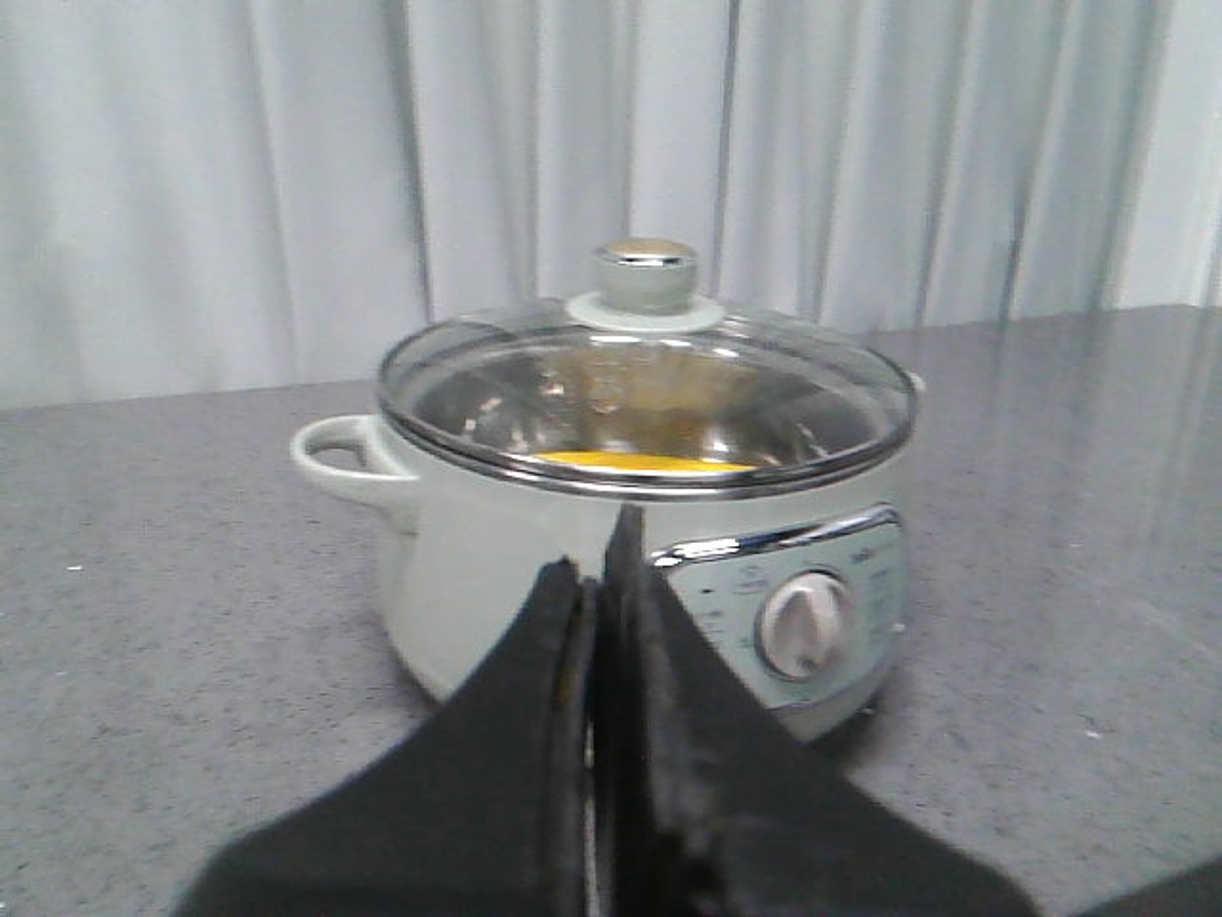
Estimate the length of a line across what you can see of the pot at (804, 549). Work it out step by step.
Real span: about 24.5 cm
Edge pixels: (293, 439), (902, 508)
Apparent span = sqrt((902 - 293)^2 + (508 - 439)^2) = 613 px
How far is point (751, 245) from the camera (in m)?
0.929
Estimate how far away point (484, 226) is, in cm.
81.2
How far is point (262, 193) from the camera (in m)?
0.738
